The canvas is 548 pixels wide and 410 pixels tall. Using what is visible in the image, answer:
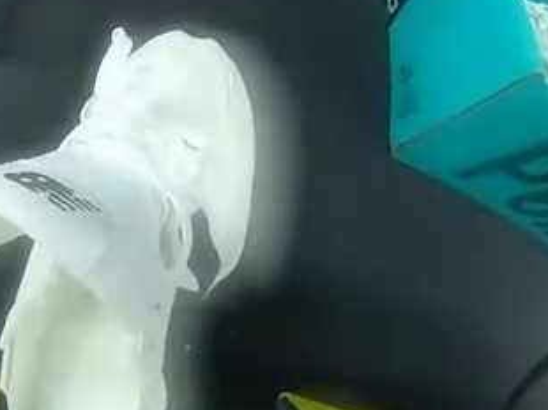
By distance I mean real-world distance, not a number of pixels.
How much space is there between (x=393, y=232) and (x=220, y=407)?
178 millimetres

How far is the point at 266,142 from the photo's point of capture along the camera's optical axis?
259 mm

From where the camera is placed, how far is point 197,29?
0.260 meters

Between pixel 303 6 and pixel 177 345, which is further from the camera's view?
pixel 303 6

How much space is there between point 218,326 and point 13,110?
0.699 feet

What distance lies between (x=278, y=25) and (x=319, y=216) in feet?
0.500

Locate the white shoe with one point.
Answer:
[108, 280]

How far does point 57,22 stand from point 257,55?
0.515 ft

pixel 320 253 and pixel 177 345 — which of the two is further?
pixel 320 253

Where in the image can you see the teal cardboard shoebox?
[513,101]

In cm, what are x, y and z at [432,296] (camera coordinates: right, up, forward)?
(13.4, -6.6, 28.1)

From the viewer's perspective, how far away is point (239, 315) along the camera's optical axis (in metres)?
0.238

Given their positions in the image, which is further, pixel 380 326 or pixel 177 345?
pixel 380 326

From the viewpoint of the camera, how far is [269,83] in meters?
0.267

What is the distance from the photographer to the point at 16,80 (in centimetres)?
21.9

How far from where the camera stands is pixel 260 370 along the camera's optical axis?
0.777 ft

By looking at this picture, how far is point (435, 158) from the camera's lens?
260 millimetres

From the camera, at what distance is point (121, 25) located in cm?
24.6

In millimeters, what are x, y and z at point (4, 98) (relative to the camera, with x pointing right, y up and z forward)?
(-188, 89, 215)
